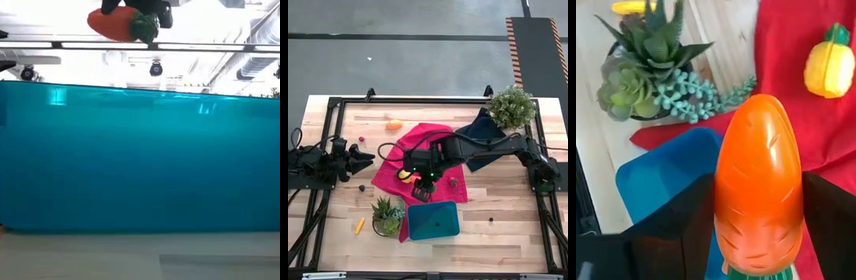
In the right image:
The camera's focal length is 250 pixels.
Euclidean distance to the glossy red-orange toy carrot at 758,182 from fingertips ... 0.023 m
